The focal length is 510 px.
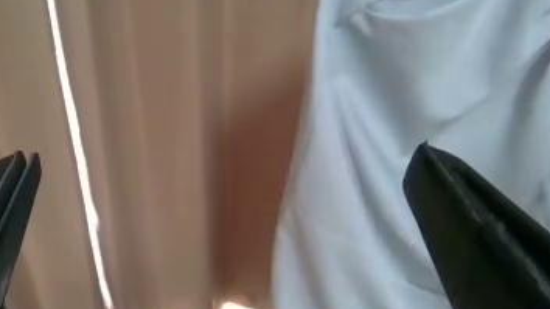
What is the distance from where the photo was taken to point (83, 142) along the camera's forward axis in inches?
30.73

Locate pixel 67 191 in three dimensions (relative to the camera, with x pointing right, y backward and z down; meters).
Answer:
(-0.352, -0.826, 0.063)

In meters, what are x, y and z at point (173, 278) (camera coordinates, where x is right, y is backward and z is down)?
(-0.228, -1.118, 0.280)

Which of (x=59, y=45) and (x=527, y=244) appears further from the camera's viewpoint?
(x=59, y=45)

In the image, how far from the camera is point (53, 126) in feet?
2.47

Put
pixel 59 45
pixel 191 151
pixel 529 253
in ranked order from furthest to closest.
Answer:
pixel 191 151 > pixel 59 45 > pixel 529 253

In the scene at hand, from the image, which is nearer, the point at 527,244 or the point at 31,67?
the point at 527,244

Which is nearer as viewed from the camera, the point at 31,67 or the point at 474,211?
the point at 474,211

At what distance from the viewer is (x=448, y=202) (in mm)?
151

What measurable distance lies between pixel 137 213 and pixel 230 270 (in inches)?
12.07

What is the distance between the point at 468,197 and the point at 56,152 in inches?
29.50

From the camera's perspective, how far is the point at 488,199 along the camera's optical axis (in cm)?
14.6

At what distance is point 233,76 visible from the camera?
89.5 centimetres

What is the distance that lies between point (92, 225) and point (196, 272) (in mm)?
321

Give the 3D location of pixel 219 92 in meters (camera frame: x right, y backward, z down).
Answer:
(-0.098, -0.897, -0.108)

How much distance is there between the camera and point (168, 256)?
3.524 feet

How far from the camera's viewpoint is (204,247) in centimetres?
109.4

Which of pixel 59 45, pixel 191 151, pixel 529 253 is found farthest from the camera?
pixel 191 151

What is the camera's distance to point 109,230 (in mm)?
904

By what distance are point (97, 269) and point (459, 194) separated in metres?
0.91

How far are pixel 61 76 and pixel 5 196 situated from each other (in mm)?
632

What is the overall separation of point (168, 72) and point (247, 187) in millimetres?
324

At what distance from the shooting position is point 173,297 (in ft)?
3.78
